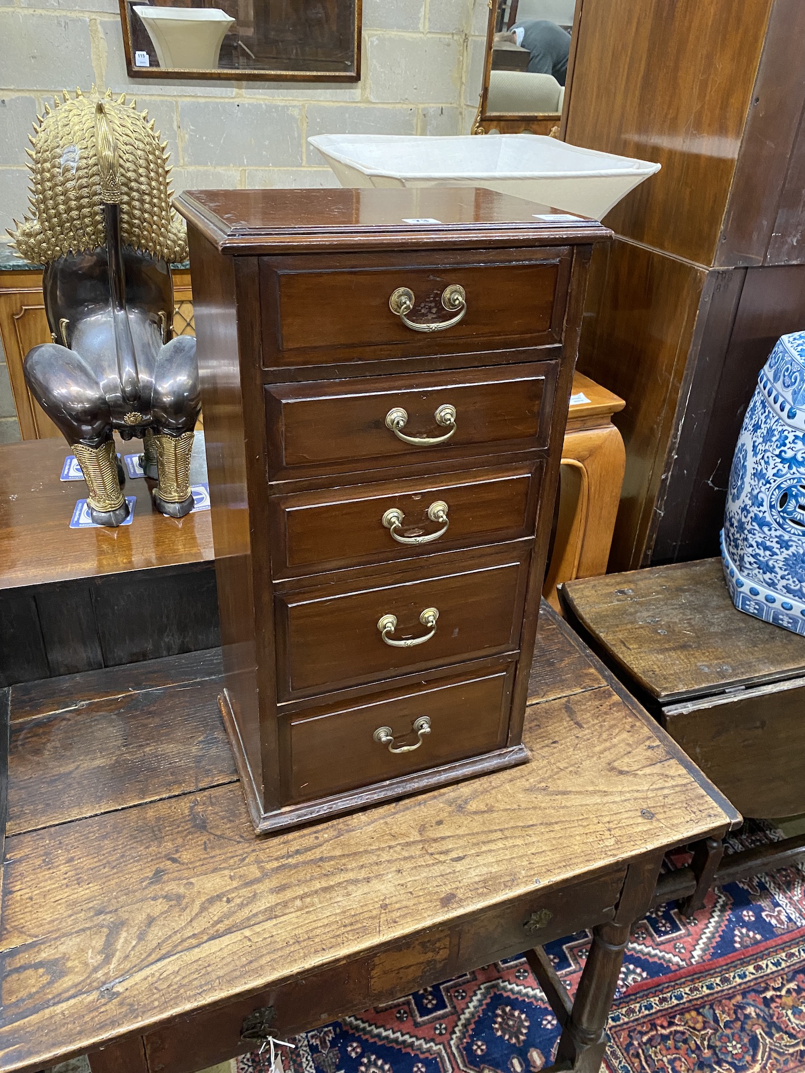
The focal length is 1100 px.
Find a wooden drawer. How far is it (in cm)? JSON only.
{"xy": [375, 330], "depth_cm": 107.4}
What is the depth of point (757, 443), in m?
1.70
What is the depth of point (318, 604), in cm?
118.2
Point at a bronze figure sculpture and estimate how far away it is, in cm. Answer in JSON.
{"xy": [108, 299], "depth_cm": 153.9}
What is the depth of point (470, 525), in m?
1.21
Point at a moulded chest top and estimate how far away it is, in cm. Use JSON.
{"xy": [377, 219], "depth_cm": 108.2}
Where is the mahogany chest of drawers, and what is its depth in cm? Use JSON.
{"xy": [381, 478], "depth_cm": 114.5}
